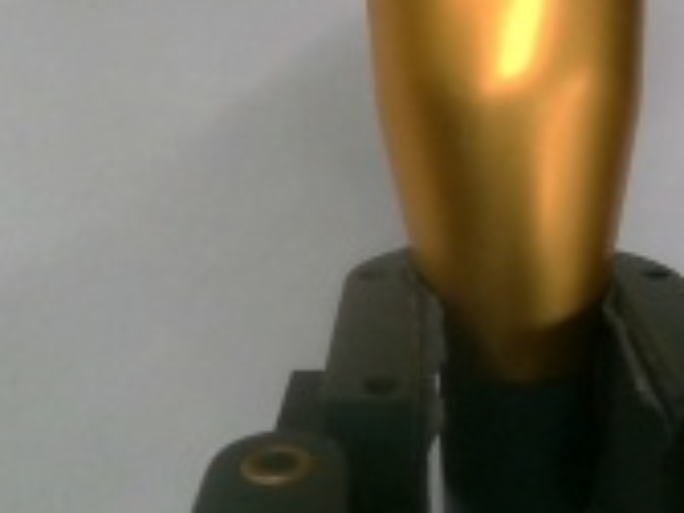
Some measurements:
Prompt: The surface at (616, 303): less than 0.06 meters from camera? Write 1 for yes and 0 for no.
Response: 0

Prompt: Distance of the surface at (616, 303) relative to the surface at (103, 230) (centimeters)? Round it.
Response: The distance is about 10 centimeters.

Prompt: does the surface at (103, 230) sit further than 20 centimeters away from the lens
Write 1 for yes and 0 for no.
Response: 0

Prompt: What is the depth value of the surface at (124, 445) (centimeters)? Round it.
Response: It's about 14 centimeters away.

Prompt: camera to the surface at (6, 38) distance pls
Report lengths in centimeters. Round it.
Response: Around 16 centimeters.

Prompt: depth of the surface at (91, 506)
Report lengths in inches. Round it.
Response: 5 inches.

